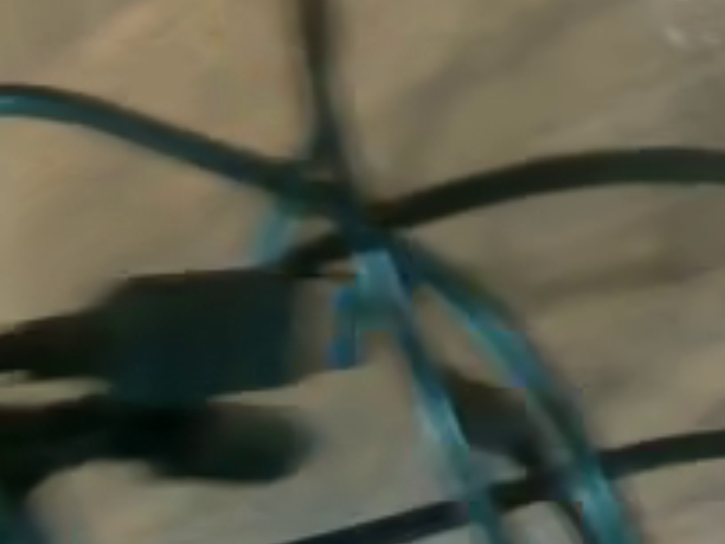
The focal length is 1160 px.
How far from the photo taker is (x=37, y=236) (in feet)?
1.519

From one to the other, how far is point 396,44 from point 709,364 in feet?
0.381

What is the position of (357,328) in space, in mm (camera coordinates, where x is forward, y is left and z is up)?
(359, 3, -17)

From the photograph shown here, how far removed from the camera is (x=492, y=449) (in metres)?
0.342

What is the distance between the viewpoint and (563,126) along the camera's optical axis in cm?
29.5

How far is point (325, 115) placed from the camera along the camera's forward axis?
344 mm

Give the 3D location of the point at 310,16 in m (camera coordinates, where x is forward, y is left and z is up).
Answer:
(0.334, 0.016, 0.075)

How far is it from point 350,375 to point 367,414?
0.014 m

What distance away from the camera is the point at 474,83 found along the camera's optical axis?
307 mm

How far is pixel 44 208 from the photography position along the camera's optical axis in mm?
455

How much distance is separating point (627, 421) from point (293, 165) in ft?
0.409

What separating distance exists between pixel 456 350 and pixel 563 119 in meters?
0.079

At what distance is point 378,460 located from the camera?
0.375 metres

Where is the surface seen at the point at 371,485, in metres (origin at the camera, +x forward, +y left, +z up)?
(0.381, -0.002, -0.069)

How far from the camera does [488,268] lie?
32.3cm

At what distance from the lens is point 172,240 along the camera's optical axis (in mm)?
408
